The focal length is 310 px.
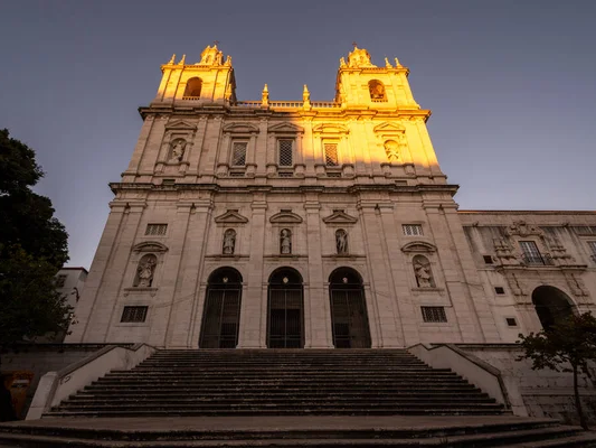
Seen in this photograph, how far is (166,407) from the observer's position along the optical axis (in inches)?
334

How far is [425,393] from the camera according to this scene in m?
9.65

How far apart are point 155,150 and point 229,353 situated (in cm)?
1619

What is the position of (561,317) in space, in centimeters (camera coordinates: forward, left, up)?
(1857, -1519, -539)

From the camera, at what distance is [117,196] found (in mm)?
19904

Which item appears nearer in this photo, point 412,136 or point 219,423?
point 219,423

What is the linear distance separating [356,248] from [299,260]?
12.1 feet

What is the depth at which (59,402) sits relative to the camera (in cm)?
859

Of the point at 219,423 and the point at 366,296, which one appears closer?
the point at 219,423

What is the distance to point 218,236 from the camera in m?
19.3

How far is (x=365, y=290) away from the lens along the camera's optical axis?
58.7 feet

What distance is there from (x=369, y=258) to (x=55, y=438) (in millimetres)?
15972

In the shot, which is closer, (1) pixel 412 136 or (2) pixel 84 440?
(2) pixel 84 440

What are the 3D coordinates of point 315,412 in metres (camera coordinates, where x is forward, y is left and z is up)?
(8.34, -0.46, -5.05)

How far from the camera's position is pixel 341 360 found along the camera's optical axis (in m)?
12.8

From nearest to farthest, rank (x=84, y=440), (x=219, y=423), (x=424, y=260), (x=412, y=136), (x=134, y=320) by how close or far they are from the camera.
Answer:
(x=84, y=440), (x=219, y=423), (x=134, y=320), (x=424, y=260), (x=412, y=136)

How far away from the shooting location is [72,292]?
880 inches

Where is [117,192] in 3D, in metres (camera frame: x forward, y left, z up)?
(19.98, 11.94, 2.12)

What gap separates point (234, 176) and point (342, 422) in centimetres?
1854

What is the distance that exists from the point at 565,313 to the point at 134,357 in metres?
23.0

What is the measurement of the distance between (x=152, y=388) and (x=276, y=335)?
8.37 metres

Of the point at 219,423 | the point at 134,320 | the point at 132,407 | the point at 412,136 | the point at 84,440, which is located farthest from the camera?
the point at 412,136

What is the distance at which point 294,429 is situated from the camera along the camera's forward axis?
208 inches
